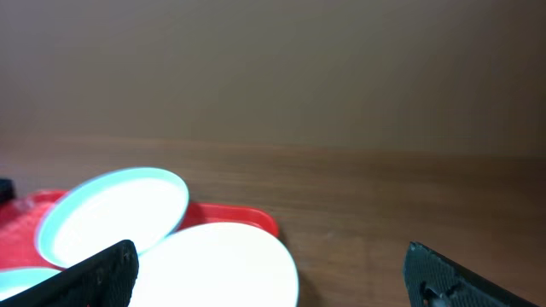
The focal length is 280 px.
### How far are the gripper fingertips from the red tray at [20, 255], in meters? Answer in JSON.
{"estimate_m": 0.402}

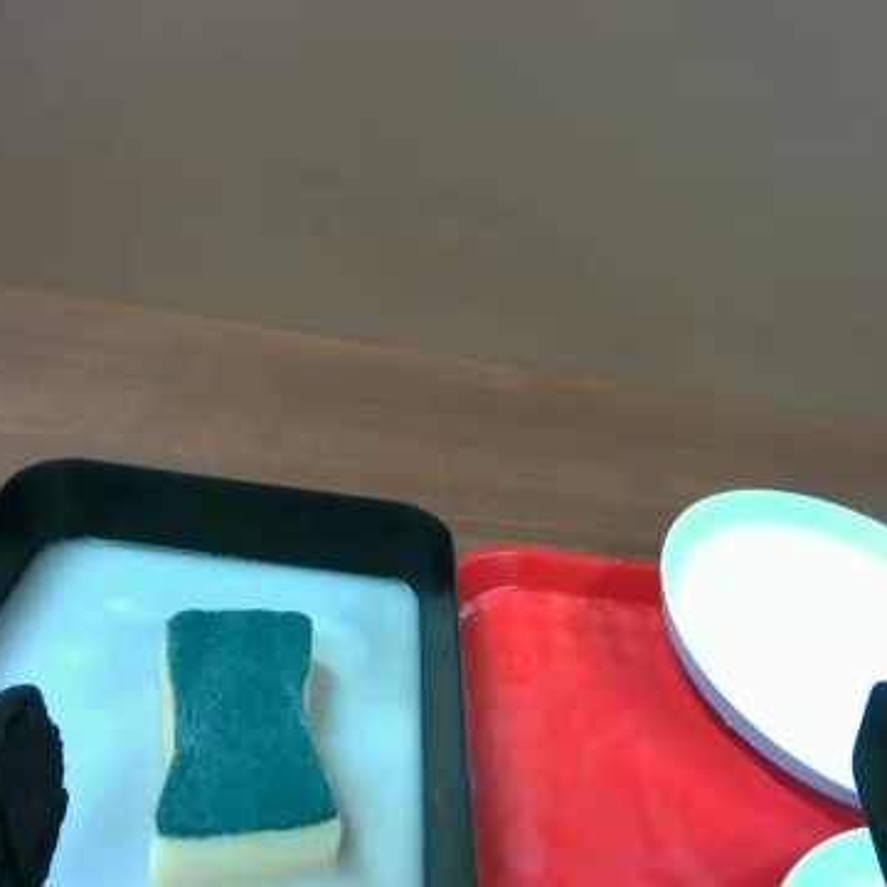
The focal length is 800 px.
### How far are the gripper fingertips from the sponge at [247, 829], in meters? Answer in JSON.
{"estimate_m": 0.164}

